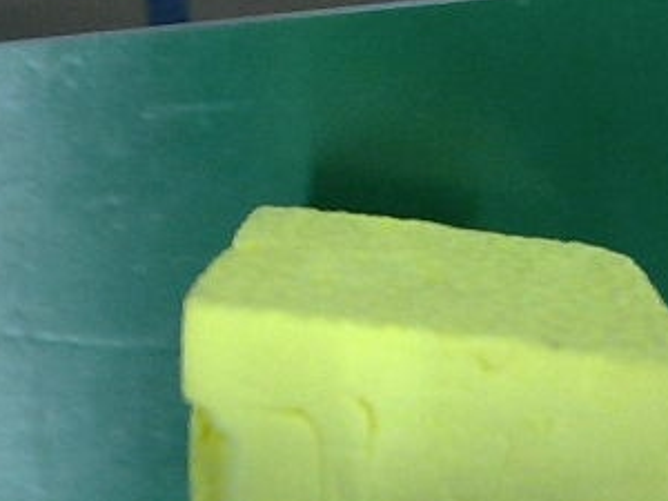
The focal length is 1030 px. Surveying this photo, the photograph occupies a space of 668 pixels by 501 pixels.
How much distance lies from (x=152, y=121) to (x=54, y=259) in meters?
0.032

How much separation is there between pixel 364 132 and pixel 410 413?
0.083 meters

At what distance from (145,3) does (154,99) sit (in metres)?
0.070

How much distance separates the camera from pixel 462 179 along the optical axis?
185 millimetres

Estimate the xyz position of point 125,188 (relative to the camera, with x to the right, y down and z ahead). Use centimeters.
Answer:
(-3.8, -1.1, 18.8)

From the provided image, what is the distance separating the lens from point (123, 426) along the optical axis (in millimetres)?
196

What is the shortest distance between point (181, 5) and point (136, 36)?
0.066 meters

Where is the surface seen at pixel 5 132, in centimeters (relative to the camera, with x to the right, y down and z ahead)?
(-6.0, -2.1, 18.6)

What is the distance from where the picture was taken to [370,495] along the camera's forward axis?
0.372 ft

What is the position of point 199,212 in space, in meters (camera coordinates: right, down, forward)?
(-0.025, -0.007, 0.189)

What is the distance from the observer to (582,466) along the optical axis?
0.366 feet

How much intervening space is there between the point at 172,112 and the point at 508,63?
0.199 feet

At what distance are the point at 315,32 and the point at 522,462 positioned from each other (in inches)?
3.76

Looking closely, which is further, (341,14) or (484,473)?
(341,14)

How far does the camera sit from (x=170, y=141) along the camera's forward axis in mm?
186

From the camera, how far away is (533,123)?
0.183 metres

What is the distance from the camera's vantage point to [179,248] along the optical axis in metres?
0.190

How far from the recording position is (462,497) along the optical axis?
0.370ft

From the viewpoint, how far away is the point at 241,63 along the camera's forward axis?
183 millimetres
